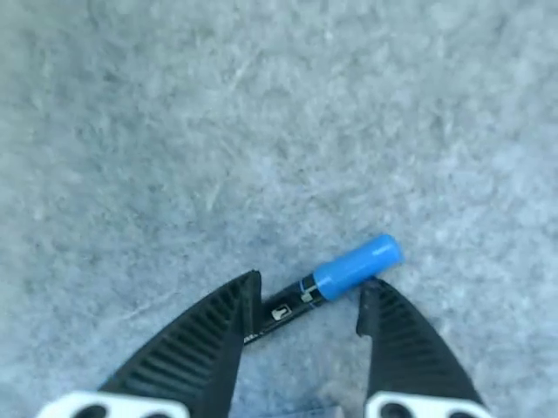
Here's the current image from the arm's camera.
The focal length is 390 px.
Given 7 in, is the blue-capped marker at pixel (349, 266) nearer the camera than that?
yes
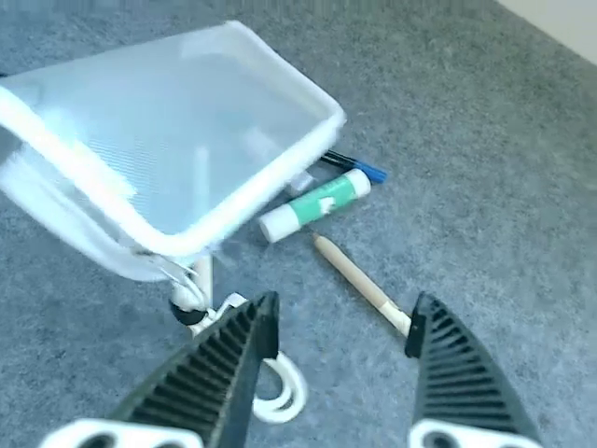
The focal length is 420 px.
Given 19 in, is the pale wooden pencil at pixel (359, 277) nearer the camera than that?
yes
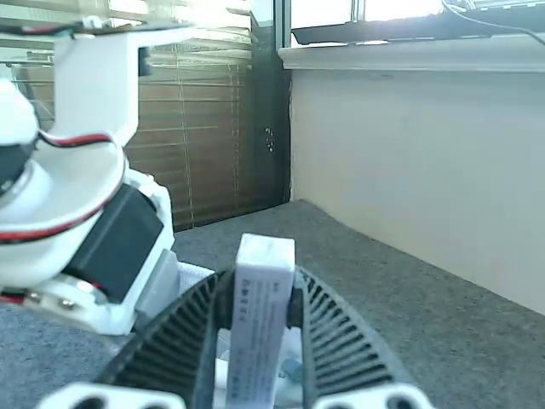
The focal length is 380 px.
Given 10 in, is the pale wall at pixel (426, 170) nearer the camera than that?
no
